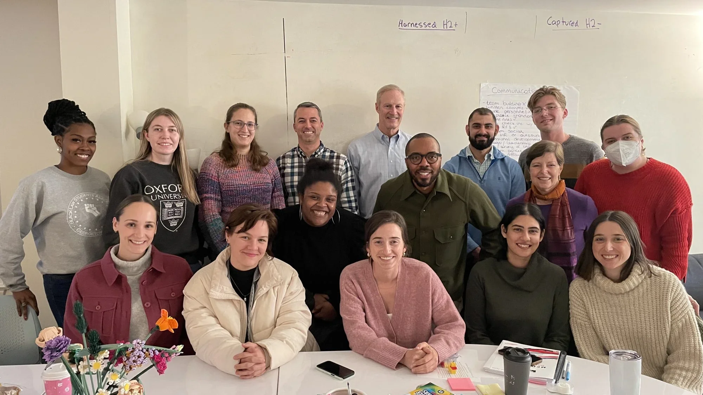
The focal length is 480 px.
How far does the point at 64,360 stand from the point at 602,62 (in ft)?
14.2

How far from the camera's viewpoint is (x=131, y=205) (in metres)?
2.16

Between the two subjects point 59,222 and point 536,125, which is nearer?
point 59,222

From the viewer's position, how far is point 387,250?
2.07m

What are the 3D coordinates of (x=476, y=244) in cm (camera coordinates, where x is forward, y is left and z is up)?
(291, -76, -29)

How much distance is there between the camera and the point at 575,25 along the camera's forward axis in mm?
3977

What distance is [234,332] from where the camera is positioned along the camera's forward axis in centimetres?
199

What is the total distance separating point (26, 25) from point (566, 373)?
3.98 metres

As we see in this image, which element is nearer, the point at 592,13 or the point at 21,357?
the point at 21,357

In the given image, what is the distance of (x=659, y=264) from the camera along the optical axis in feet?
8.69

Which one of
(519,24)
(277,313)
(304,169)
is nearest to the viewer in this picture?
(277,313)

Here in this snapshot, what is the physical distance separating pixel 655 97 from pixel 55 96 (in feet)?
15.9

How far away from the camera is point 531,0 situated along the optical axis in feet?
12.3

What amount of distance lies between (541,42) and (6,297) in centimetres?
405

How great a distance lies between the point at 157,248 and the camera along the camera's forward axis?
2623mm

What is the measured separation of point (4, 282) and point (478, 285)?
2470 mm

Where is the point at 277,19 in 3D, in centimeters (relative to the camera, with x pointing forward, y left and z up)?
(361, 56, 135)

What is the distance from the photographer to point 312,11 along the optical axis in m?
3.65

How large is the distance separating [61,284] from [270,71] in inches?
79.3

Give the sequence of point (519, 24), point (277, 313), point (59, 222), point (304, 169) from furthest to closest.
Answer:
point (519, 24)
point (304, 169)
point (59, 222)
point (277, 313)

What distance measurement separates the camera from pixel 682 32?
4.12 metres

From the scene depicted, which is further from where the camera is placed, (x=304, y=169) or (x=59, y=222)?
(x=304, y=169)

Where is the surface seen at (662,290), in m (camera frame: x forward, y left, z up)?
(2.08, -1.36, -0.41)
